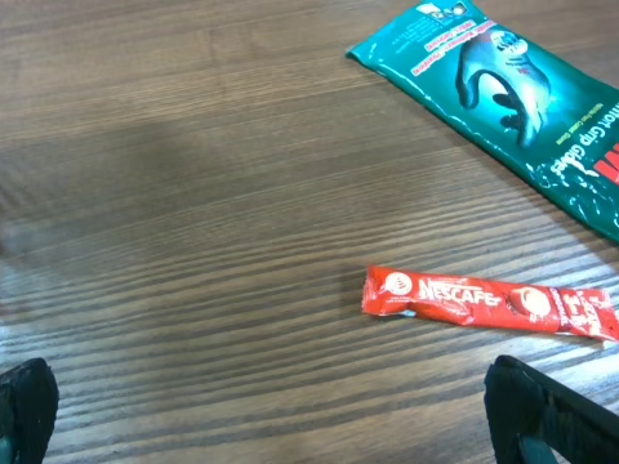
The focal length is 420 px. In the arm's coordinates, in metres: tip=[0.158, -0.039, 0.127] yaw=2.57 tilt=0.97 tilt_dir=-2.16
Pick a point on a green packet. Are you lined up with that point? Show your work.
Green packet: at (583, 139)
Where the gripper would land, going straight down: (265, 429)
Error right in the image ≈ 0.230 m
Error up in the image ≈ 0.192 m
Image right, in the arm's axes = (cos(yaw), sin(yaw)) = (cos(2.57), sin(2.57)) = (-0.841, 0.541)
Image up, in the arm's axes = (-sin(yaw), cos(yaw)) = (-0.541, -0.841)
Move = error right × image right + error up × image up = 0.230 × (-0.841, 0.541) + 0.192 × (-0.541, -0.841) = (-0.297, -0.037) m
Target = tip + move = (0.158, -0.039) + (-0.297, -0.037) = (-0.139, -0.076) m
Distance to move = √((-0.297)² + (-0.037)²) = 0.299 m
Lined up (within 0.02 m)? 0.299 ≥ 0.02, so no
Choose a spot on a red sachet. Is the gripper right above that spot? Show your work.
Red sachet: at (457, 300)
Where the gripper would land, going straight down: (265, 429)
Error right in the image ≈ 0.112 m
Error up in the image ≈ 0.068 m
Image right, in the arm's axes = (cos(yaw), sin(yaw)) = (cos(2.57), sin(2.57)) = (-0.841, 0.541)
Image up, in the arm's axes = (-sin(yaw), cos(yaw)) = (-0.541, -0.841)
Move = error right × image right + error up × image up = 0.112 × (-0.841, 0.541) + 0.068 × (-0.541, -0.841) = (-0.131, 0.003) m
Target = tip + move = (0.158, -0.039) + (-0.131, 0.003) = (0.027, -0.036) m
Distance to move = √((-0.131)² + 0.003²) = 0.131 m
Lined up (within 0.02 m)? 0.131 ≥ 0.02, so no
